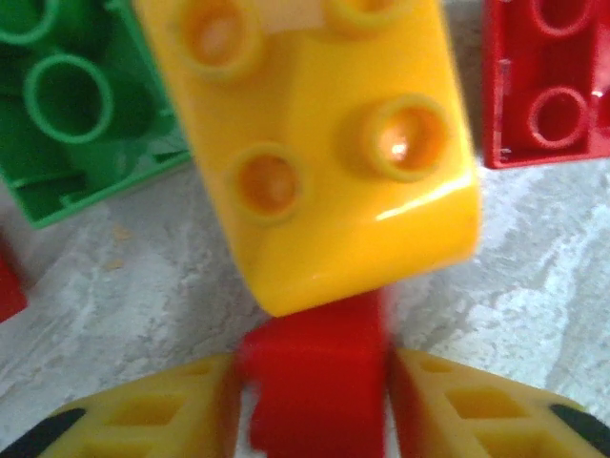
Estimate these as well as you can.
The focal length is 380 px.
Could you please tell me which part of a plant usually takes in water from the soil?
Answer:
The roots
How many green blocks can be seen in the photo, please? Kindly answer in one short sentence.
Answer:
There is one green block in view.
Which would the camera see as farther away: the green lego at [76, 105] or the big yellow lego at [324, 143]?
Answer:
the green lego
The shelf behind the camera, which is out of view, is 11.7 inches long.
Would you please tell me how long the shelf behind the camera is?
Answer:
11.7 inches
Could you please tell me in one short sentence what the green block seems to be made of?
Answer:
The green block seems to be made of shiny plastic.
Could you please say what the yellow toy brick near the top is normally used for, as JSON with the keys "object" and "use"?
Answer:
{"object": "yellow toy brick", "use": "joining with other bricks to build things in play"}
